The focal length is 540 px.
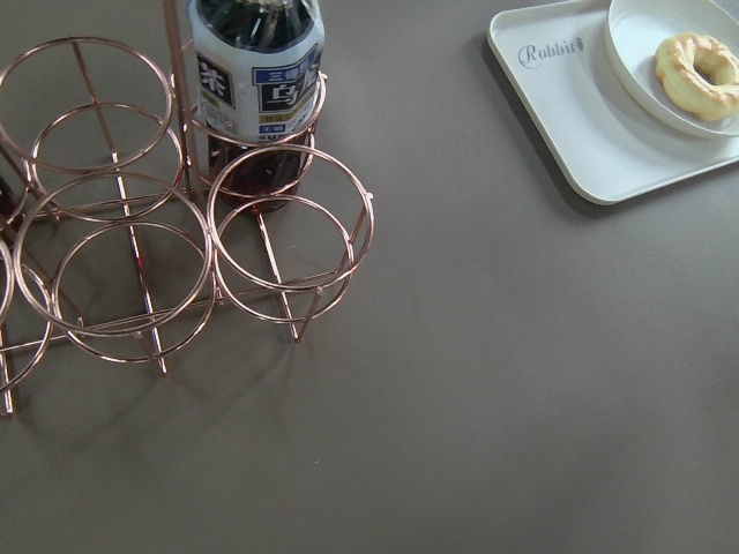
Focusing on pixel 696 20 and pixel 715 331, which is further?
pixel 696 20

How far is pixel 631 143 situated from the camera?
0.476 meters

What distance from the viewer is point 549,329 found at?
41.7 centimetres

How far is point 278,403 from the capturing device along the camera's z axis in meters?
0.372

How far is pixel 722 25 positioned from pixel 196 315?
22.40 inches

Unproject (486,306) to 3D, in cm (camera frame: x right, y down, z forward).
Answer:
(9.0, 2.0, 41.4)

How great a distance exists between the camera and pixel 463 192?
435 mm

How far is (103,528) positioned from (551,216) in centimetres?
39.5

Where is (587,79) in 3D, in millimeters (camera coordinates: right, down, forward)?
(197, -183, 487)

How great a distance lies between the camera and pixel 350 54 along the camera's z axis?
1.480 feet

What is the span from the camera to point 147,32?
0.429 meters

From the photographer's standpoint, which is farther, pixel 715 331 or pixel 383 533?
pixel 715 331

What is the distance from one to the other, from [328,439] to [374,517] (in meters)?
0.060

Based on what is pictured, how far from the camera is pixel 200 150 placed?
1.324ft

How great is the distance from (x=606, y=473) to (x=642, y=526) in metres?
0.044

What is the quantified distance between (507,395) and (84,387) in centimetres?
29.5

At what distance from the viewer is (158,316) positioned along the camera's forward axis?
0.374 m

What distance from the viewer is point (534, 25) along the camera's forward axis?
492 millimetres

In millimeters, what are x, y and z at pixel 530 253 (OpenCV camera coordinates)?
(129, -22, 432)

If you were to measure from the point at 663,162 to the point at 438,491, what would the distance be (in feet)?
1.132

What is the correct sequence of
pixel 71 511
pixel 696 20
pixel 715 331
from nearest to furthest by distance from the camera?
pixel 71 511
pixel 715 331
pixel 696 20

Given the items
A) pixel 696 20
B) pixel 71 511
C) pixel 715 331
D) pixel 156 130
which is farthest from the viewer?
pixel 696 20

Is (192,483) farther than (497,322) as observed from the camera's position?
No
